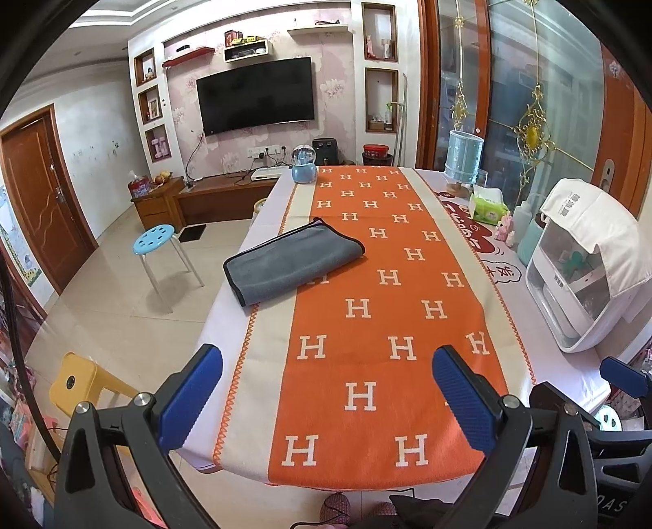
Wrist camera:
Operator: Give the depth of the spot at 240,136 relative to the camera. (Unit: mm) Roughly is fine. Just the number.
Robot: 2110
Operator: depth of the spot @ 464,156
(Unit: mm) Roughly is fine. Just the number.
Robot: 734
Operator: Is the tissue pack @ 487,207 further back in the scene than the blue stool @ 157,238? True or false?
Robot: false
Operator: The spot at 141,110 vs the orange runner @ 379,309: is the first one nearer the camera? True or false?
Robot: false
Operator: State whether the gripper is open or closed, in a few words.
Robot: It is open.
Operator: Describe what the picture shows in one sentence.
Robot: A wide-angle view of a living room shows two black grippers with blue pads over a table covered by an orange and cream cloth, with a folded grey cloth on it and a TV on the far wall.
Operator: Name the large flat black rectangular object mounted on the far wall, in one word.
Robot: Television
